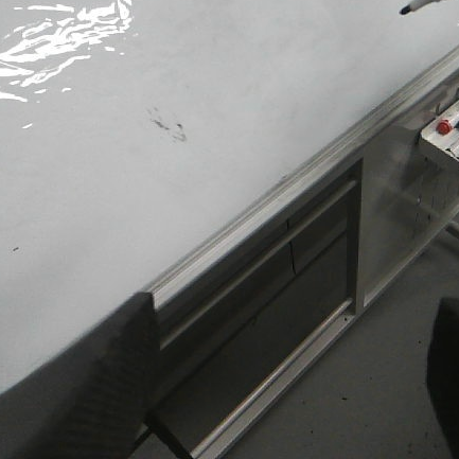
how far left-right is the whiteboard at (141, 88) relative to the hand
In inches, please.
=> left by 3.6 in
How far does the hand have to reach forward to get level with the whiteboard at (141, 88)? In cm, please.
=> 22.9 cm
